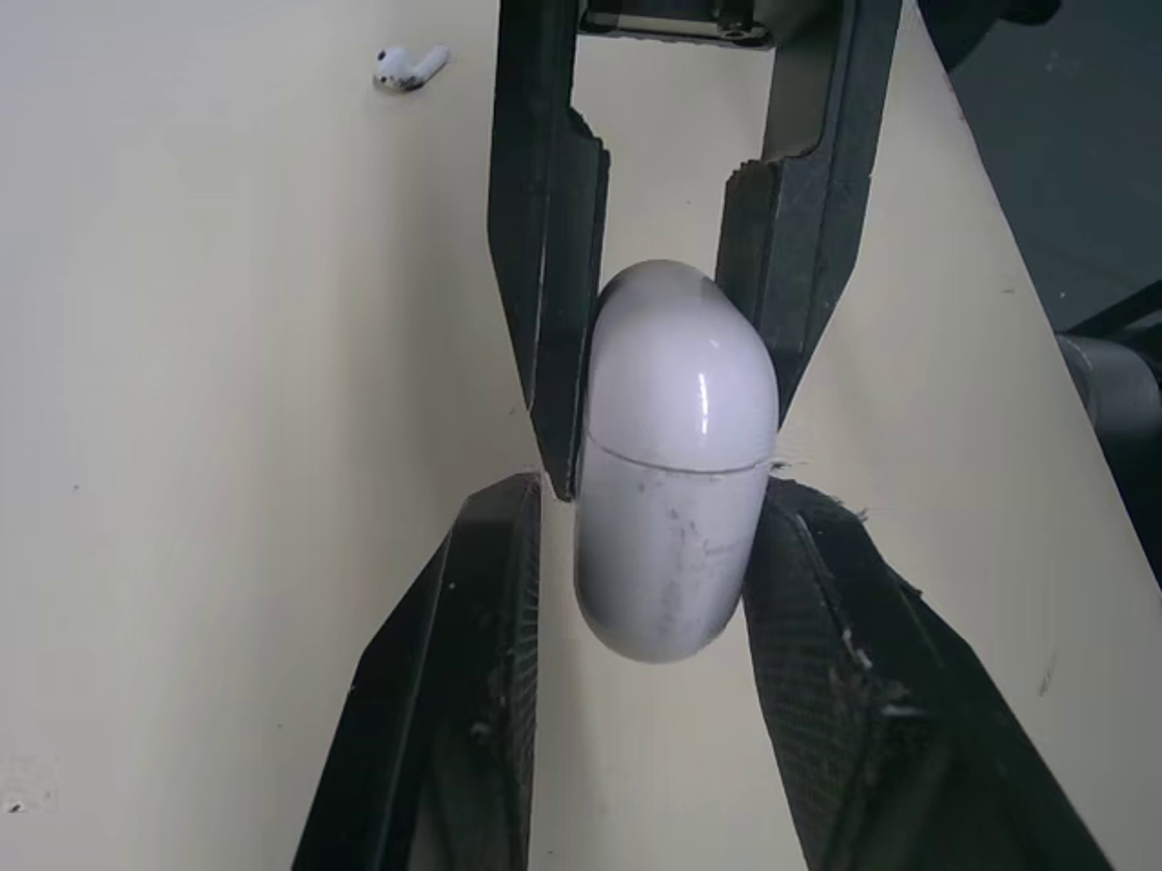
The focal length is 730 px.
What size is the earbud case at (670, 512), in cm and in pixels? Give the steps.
Physical size ~ 4.4 cm
Edges: (654, 663), (697, 268)
Size in pixels = sqrt((697 - 654)**2 + (663 - 268)**2) = 397 px
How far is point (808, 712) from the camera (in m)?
0.069
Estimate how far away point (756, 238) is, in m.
0.092
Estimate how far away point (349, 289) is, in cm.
22.7
